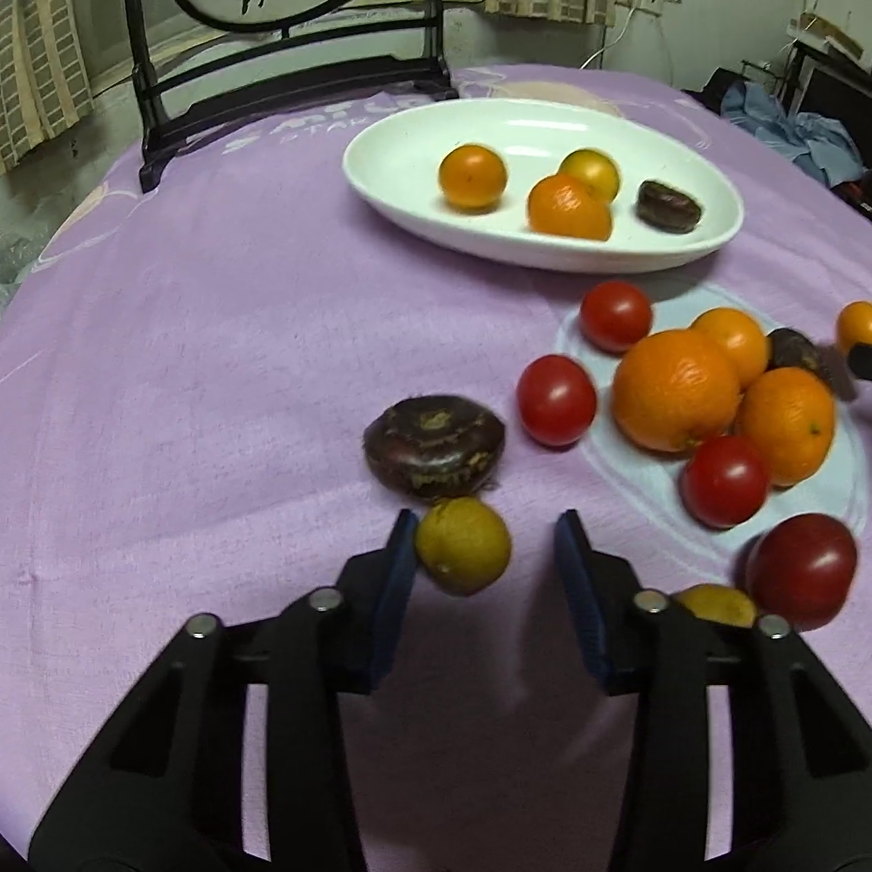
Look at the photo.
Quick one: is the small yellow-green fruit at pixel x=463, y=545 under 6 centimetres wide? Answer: yep
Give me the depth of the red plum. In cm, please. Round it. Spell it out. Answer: nine centimetres
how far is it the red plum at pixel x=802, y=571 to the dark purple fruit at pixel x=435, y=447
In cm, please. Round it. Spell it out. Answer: eleven centimetres
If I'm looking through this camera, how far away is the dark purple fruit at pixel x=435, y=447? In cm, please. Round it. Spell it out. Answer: eleven centimetres
